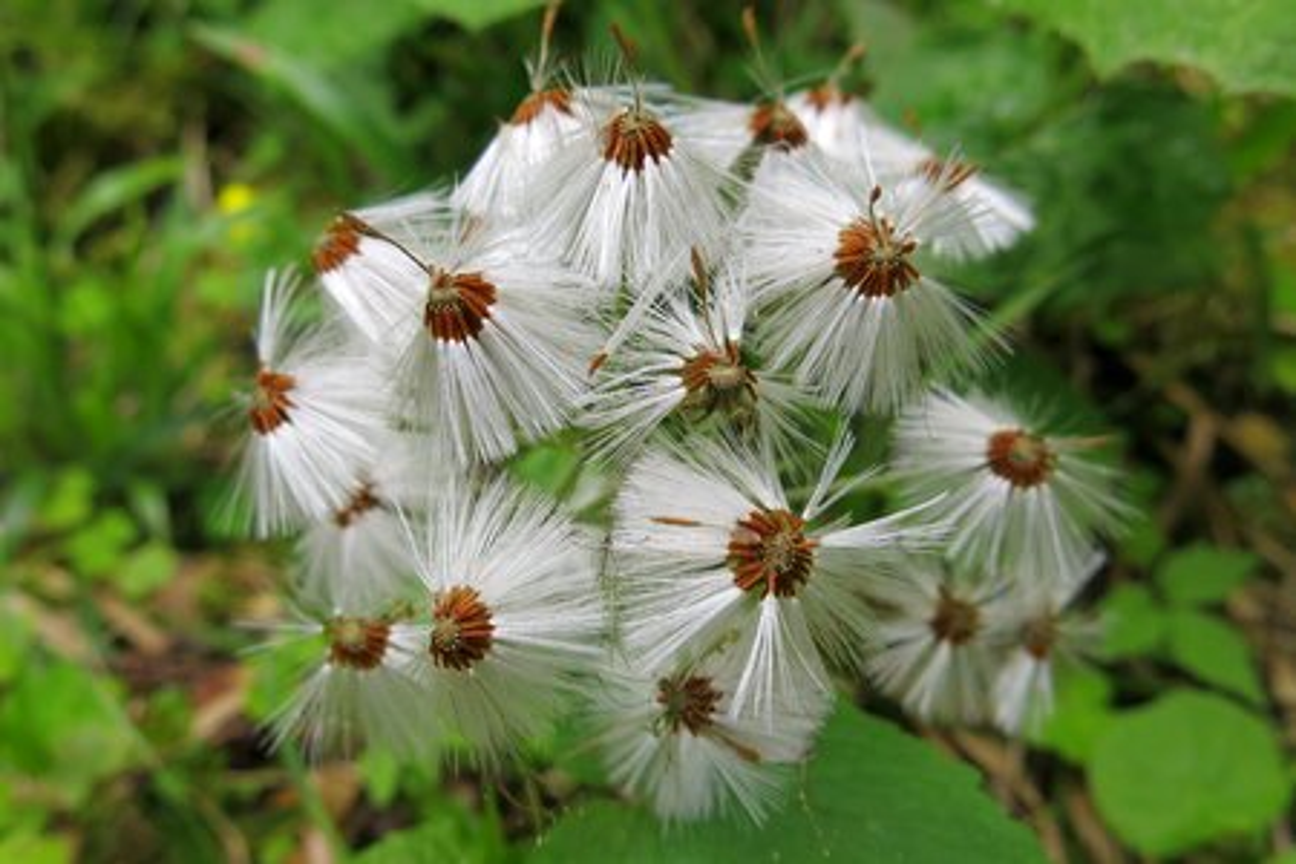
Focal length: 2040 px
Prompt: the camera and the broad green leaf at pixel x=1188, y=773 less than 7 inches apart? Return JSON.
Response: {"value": false}

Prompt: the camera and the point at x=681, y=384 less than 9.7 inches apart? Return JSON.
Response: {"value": true}

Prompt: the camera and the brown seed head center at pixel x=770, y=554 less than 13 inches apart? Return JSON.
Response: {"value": true}

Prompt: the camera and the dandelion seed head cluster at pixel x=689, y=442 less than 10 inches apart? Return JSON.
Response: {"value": true}

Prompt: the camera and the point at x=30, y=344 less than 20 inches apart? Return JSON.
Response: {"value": true}

